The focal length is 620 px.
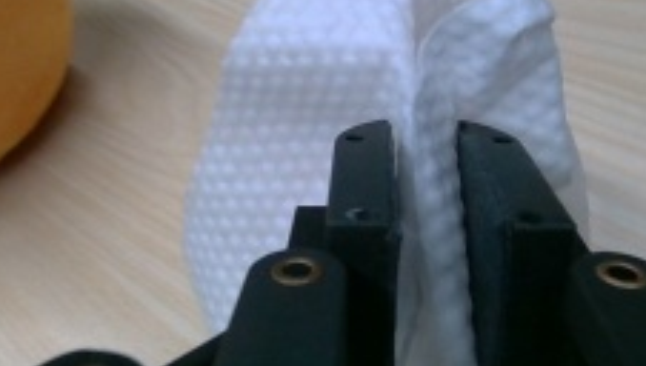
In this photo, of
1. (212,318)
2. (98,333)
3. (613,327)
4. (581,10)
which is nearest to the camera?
(613,327)

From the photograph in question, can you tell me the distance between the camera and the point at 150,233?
0.202 m

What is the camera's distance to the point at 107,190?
217mm

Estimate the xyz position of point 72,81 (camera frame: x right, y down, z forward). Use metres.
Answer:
(-0.101, -0.042, 0.255)

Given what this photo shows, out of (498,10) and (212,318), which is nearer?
(498,10)

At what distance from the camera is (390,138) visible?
0.093 meters

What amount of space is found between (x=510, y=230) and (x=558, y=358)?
0.017m

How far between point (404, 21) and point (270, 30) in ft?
0.095

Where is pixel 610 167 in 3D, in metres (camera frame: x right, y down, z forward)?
(0.082, -0.004, 0.173)

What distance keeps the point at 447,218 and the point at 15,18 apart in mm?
163

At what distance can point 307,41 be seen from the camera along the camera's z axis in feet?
0.355

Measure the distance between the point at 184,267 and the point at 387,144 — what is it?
117 millimetres

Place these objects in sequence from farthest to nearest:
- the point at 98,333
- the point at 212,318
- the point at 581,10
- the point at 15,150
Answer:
the point at 15,150 → the point at 581,10 → the point at 98,333 → the point at 212,318

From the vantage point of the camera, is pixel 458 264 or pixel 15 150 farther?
pixel 15 150

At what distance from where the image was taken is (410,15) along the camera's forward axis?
97 mm

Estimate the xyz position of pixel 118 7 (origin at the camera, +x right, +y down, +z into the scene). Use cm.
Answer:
(-9.1, -7.9, 27.7)

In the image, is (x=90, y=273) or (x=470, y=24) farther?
(x=90, y=273)

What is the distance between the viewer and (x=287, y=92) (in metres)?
0.113

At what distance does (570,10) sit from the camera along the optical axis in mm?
210

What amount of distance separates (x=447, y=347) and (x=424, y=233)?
0.015m

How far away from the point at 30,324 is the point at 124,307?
3.0 cm

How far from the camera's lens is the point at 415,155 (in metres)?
0.090

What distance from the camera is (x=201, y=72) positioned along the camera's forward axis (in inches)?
9.40
